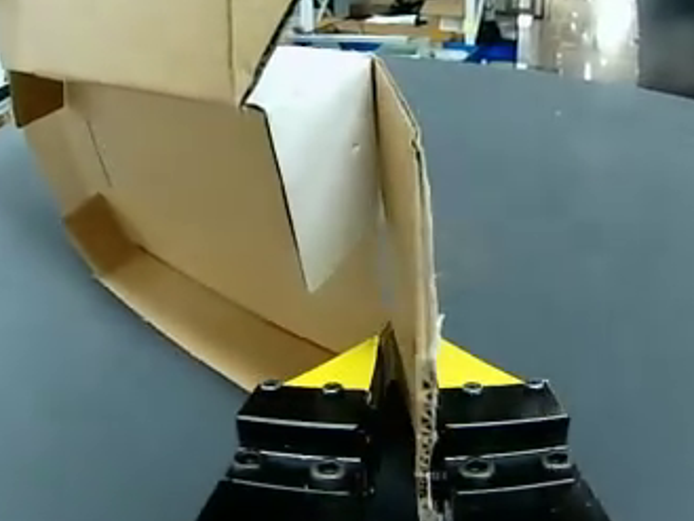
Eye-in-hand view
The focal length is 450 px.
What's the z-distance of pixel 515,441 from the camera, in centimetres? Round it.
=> 8 cm
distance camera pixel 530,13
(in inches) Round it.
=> 81 in
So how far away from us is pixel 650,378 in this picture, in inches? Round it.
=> 6 in
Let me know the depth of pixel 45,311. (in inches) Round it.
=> 9 in
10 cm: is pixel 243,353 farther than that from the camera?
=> Yes
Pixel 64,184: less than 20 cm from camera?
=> No
